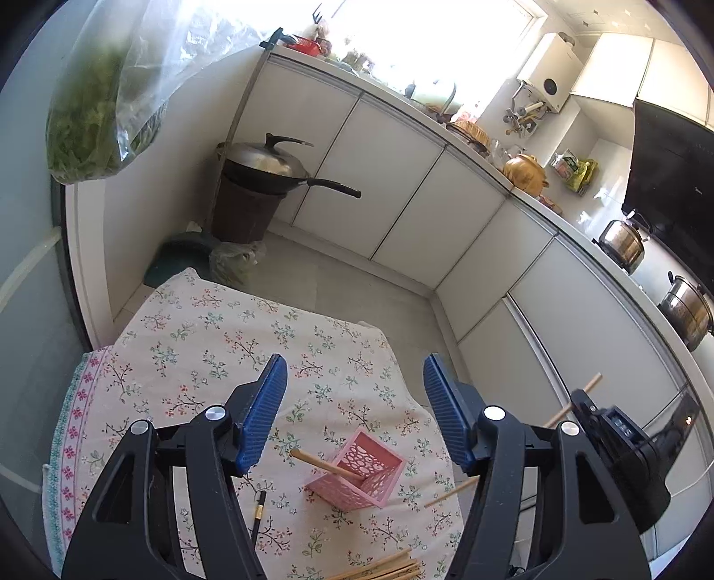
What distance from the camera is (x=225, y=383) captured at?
1.135 feet

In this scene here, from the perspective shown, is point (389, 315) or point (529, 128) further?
point (529, 128)

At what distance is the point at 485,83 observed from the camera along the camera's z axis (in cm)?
120.2

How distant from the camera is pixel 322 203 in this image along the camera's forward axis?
1113mm

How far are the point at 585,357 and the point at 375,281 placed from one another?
1.01 metres

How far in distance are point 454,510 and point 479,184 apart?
3.914ft

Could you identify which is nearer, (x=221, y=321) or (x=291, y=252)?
(x=221, y=321)

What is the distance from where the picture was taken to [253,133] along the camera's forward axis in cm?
88.8

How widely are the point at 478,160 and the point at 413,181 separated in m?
0.31

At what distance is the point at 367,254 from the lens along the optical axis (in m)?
1.29

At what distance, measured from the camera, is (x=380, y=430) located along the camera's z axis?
426 mm

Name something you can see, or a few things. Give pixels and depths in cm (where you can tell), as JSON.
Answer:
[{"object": "dark chopstick", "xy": [258, 513], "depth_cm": 23.2}, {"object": "dark bin", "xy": [245, 213], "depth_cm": 83.5}, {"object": "floral tablecloth", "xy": [201, 348], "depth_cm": 36.5}, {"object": "pink perforated holder", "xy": [357, 475]}]

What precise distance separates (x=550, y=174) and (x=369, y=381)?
1612mm

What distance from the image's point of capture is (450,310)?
1.27 m

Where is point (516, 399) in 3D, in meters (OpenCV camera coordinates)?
(0.536, 0.363, 0.753)

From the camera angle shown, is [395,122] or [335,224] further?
[335,224]

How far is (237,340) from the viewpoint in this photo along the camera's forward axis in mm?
409

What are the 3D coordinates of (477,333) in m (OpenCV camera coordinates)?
(0.498, 0.175, 1.051)
